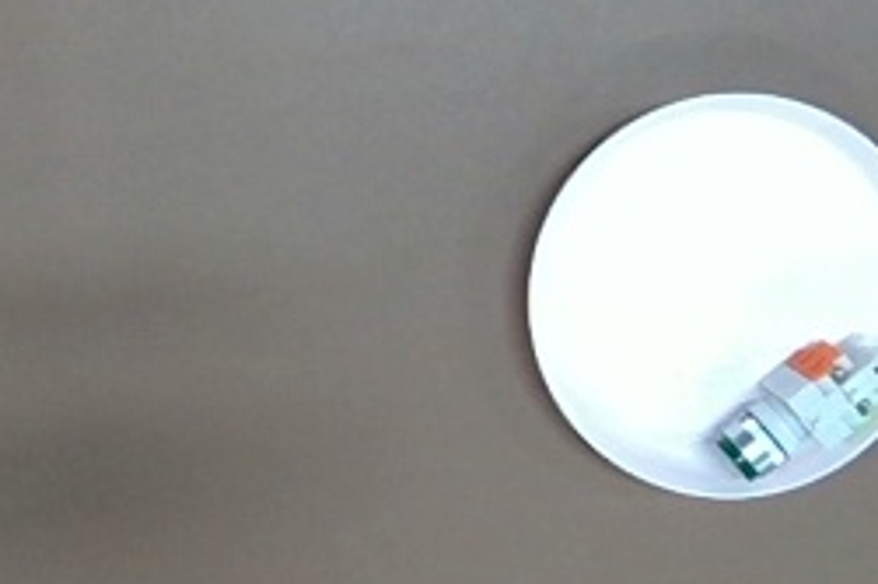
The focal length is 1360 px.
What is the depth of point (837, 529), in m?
0.631
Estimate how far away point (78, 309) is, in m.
0.634
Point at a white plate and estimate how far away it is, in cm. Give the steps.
Pixel: (736, 229)
Edge pixels: (734, 96), (734, 498)
Apparent size = 498 − 96 = 402 px
True size ≈ 18.3 cm
Distance = focal length × true size / apparent size = 1360 × 18.3 / 402 = 61.9 cm
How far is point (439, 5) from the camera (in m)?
0.619
